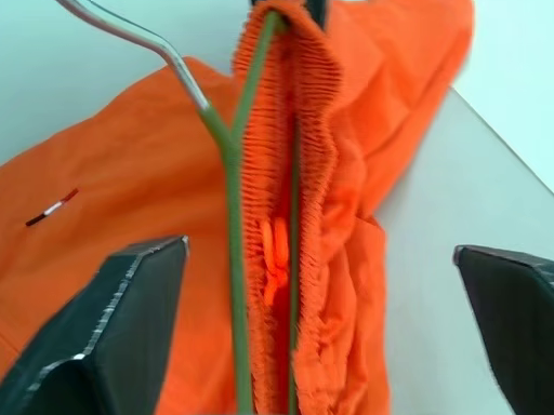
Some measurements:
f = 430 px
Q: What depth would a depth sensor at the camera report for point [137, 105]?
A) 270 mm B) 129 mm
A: A
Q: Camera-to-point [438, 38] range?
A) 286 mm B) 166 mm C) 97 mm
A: A
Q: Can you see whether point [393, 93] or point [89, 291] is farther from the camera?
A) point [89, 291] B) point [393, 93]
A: B
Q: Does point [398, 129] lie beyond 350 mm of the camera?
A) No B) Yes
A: A
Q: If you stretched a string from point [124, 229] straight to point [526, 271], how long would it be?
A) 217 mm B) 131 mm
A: A
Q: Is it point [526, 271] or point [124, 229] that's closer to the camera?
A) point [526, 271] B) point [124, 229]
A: A
